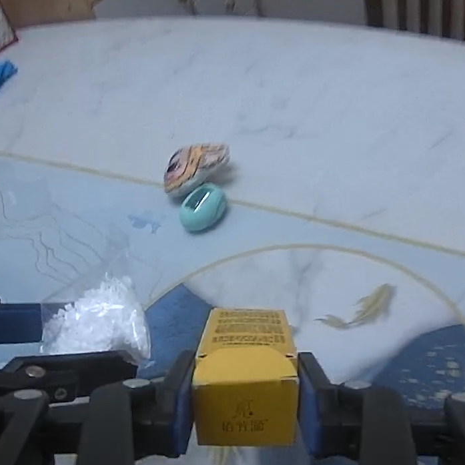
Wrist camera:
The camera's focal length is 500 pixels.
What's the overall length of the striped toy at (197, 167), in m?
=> 0.061 meters
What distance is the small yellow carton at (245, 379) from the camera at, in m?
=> 0.120 meters
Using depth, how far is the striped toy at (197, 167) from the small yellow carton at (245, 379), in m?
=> 0.286 meters
